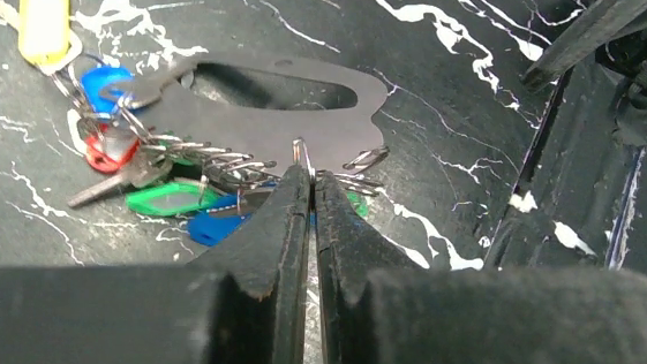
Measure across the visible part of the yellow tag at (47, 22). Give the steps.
True size ≈ 2.2 cm
Edges: (20, 22), (68, 22)
Size in the image = 68 − 20 = 48 px
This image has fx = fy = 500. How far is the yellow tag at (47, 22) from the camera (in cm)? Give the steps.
Distance from the camera = focal length × true size ÷ size in the image = 500 × 2.2 ÷ 48 = 22.9 cm
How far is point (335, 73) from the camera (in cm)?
28.1
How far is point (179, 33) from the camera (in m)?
0.267
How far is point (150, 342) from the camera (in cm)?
3.0
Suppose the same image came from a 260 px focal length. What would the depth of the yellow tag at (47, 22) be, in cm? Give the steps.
Distance from the camera = focal length × true size ÷ size in the image = 260 × 2.2 ÷ 48 = 11.9 cm
